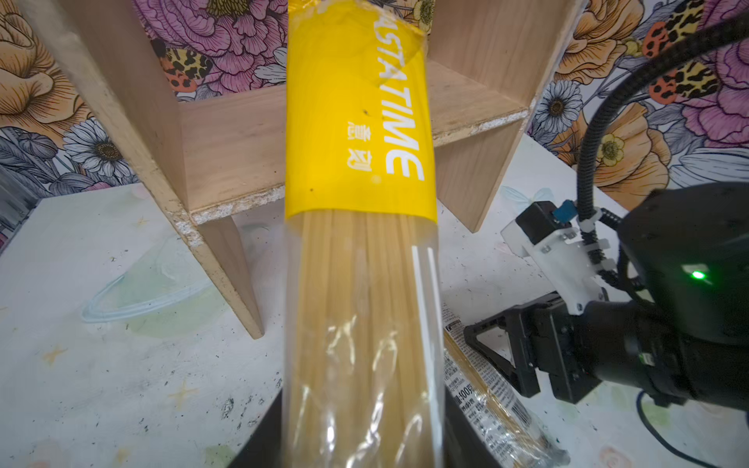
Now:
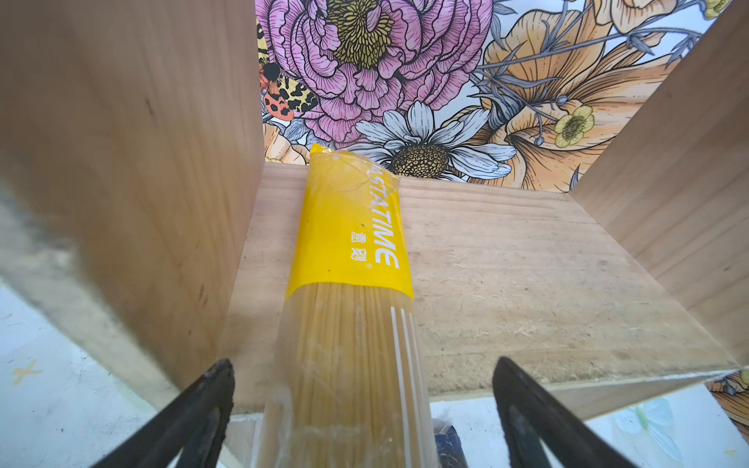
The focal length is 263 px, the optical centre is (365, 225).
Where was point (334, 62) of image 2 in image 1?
[209, 19]
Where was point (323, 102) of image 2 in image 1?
[216, 61]
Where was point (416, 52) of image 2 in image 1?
out of view
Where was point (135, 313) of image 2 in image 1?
[117, 95]
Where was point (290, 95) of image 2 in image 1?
[184, 65]
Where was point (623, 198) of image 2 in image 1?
[452, 39]
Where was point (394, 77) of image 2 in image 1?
[268, 15]
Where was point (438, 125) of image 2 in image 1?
hidden
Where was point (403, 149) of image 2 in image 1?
hidden
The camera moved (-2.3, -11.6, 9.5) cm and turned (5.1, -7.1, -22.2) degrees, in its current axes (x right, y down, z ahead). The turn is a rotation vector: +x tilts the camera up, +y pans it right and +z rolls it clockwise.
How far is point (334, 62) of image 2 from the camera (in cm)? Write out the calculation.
In image 1: (209, 19)
Lens distortion: small, but non-square pixels can throw off triangulation
Depth by eye ≈ 40.2 cm
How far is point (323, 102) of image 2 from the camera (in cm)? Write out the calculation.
In image 1: (216, 61)
Lens distortion: small, but non-square pixels can throw off triangulation
Depth by eye ≈ 44.2 cm
